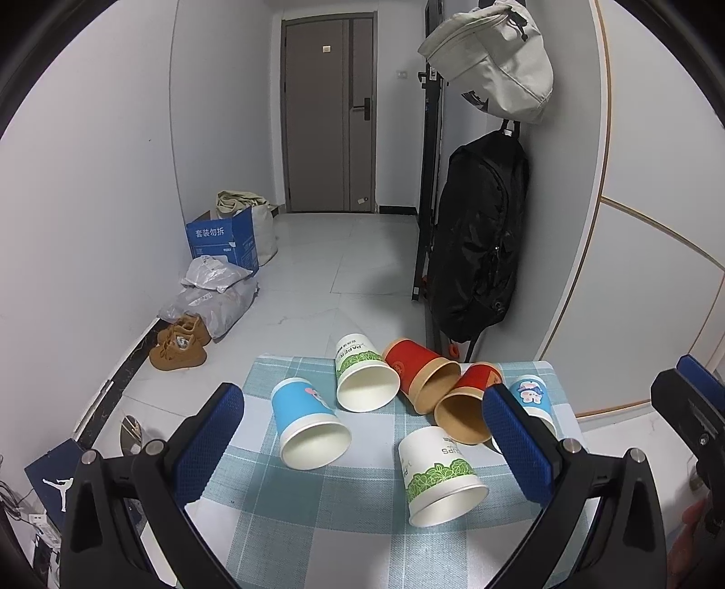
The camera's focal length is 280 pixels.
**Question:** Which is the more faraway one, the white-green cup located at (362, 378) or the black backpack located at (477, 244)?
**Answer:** That's the black backpack.

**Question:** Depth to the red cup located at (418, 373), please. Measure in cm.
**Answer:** Its depth is about 28.5 centimetres.

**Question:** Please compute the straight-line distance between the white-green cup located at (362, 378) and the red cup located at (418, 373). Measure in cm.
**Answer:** Straight line: 6.3 centimetres.

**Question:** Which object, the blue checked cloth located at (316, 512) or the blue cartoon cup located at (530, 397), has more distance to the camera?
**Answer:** It would be the blue cartoon cup.

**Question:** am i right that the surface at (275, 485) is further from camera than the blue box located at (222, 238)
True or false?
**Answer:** False

